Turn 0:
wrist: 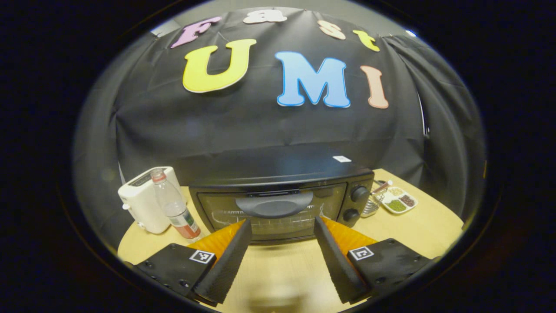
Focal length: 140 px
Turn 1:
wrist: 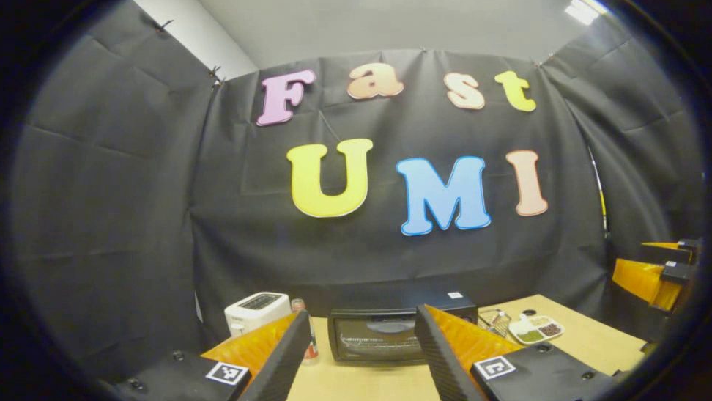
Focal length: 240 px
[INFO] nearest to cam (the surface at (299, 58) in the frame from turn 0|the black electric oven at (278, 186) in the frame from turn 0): black electric oven at (278, 186) in the frame from turn 0
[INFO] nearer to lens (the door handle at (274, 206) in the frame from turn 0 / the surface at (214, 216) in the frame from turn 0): door handle at (274, 206) in the frame from turn 0
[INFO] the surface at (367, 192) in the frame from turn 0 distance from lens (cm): 22.3
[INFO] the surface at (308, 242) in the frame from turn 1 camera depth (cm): 89.6
